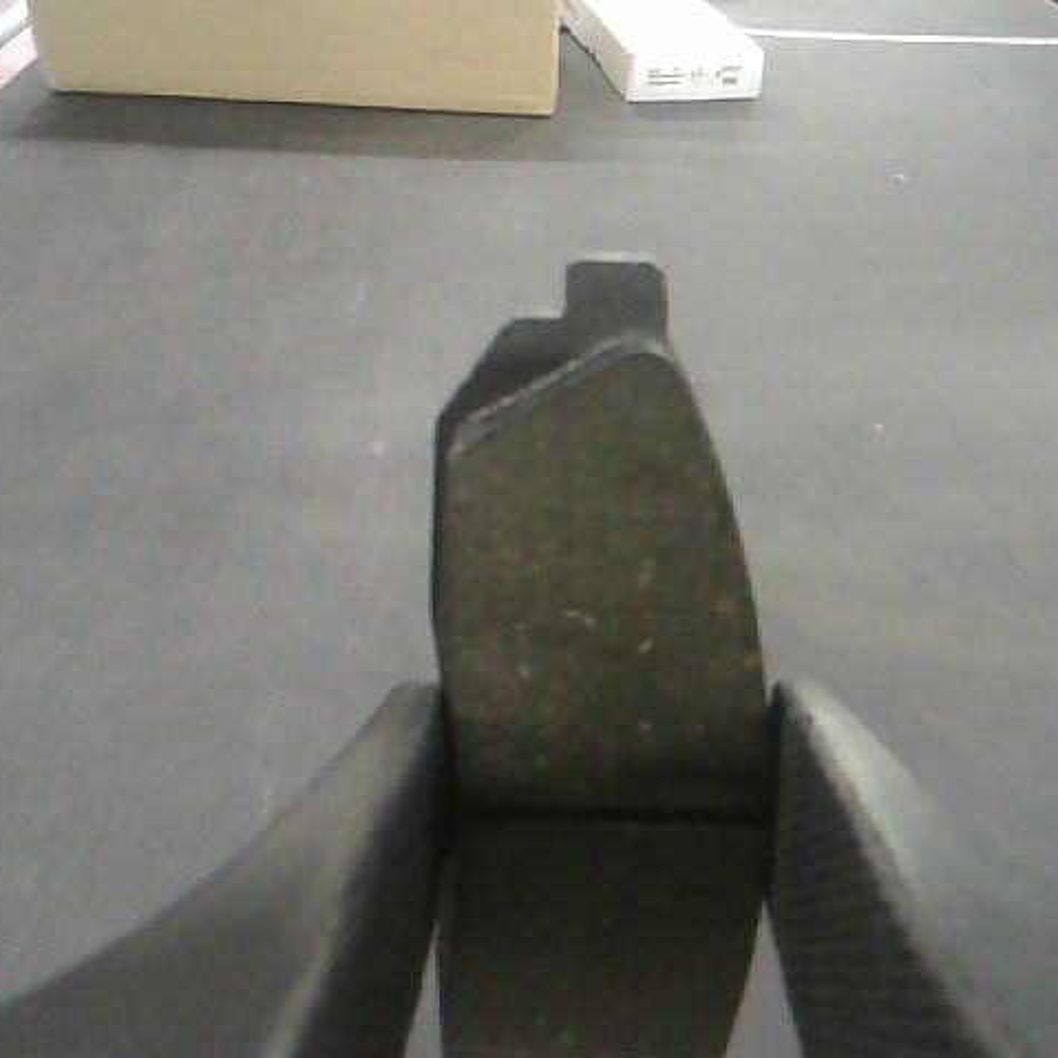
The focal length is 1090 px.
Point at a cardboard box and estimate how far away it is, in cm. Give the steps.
Position in the image: (369, 54)
Endpoints: (43, 57), (555, 57)
Size in pixels = 555 - 43 = 512 px
Physical size ≈ 42.9 cm
Distance = focal length * physical size / size in pixels = 1090 * 42.9 / 512 = 91.3 cm
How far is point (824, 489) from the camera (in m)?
0.547
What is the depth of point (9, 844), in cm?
36.3
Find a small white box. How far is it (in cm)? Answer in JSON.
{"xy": [665, 49], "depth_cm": 103.2}
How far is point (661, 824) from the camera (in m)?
0.125
